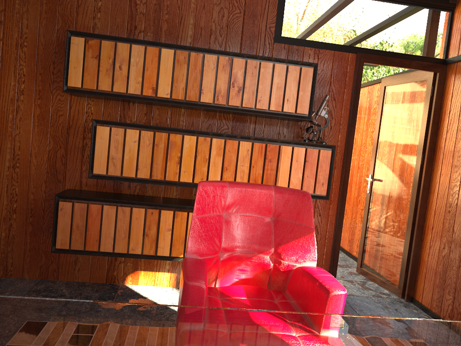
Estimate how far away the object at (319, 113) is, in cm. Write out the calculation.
Edges: (326, 94), (320, 142)
Physical span ≈ 35.0 cm
Span in the image = √((326 - 320)² + (142 - 94)²) = 48 px
Focal length ≈ 400 px
Distance = focal length · physical span / span in the image = 400 · 35.0 / 48 = 291.7 cm
